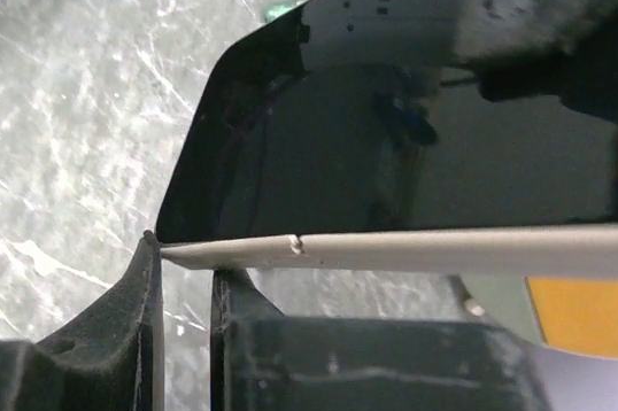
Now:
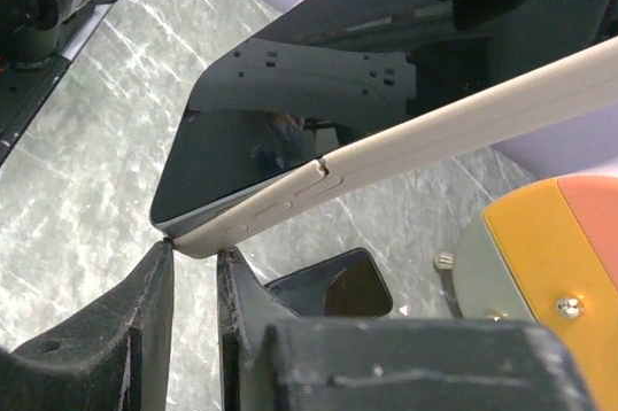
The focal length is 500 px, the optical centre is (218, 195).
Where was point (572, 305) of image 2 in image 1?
hidden
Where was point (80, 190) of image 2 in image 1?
[55, 78]
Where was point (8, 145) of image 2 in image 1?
out of view
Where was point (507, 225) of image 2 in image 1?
hidden
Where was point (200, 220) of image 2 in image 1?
moved
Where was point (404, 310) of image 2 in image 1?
hidden
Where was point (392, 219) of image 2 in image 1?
hidden
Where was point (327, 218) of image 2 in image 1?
hidden
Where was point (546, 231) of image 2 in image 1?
hidden
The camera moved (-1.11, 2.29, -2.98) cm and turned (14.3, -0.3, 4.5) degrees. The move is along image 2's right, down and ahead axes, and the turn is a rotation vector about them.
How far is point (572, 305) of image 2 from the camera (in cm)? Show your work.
In image 1: hidden, so can't triangulate
Depth by eye ≈ 44.6 cm
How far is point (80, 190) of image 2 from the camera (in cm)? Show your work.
In image 1: (55, 78)
Lens distortion: small
Without the rotation = (55, 78) rotated by (-14.3, 0.3, -4.5) degrees = (58, 217)
Parallax in y = 217 - 190 = 27 px
Pixels from centre = 217 - 195 = 22 px
Depth = (focal length · move down - pixels from centre · move ahead) / parallax = (500 · 2.29 - 22 · (-2.98)) / 27 = (1145 - (-65.56)) / 27 = 1210.56 / 27 = 44.8 cm
